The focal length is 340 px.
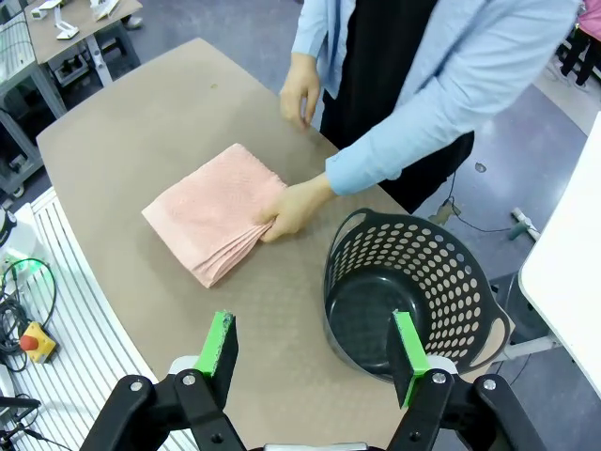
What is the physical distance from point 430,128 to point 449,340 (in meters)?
0.34

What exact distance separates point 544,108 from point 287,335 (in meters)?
2.92

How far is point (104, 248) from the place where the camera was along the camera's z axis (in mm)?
630

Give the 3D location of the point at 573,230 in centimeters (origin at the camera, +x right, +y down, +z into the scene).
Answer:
(75.7, -0.1, 73.8)

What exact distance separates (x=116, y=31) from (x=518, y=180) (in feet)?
9.20

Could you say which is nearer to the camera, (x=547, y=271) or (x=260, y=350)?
(x=260, y=350)

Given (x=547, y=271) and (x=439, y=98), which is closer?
(x=439, y=98)

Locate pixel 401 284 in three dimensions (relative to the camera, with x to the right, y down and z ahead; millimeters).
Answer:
(187, 100, 621)

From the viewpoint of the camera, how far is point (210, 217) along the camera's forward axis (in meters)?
0.62

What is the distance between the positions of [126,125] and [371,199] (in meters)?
0.64

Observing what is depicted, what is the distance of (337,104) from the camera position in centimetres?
73.3

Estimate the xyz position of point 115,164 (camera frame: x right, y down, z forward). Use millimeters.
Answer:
(-443, -157, 716)

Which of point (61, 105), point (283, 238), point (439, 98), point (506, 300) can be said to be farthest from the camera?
point (61, 105)

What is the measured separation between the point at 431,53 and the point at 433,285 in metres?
0.39

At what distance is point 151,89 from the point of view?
32.42 inches

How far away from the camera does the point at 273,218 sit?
0.63m

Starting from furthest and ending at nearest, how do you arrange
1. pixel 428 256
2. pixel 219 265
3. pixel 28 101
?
pixel 28 101 → pixel 219 265 → pixel 428 256

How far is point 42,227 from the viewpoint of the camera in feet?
2.60

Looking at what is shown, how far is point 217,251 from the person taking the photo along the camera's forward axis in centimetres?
59.1

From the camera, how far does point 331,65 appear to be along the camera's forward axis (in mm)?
672

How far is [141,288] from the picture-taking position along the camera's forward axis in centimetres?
60.2

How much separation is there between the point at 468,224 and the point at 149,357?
168.2 cm

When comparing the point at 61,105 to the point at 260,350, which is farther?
the point at 61,105
